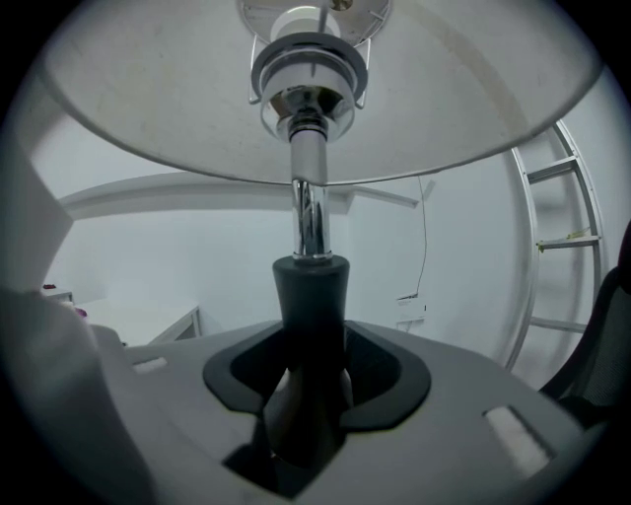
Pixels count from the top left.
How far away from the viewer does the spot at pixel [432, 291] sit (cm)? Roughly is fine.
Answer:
92 centimetres
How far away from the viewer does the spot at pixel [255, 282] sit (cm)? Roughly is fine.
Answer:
78 centimetres
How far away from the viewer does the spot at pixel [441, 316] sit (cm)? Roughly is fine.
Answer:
83 centimetres
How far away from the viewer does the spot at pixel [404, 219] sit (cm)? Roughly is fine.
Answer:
103 centimetres
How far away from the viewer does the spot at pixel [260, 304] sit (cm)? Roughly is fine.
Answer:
78 centimetres
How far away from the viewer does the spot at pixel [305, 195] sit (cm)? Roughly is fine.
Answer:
7 centimetres
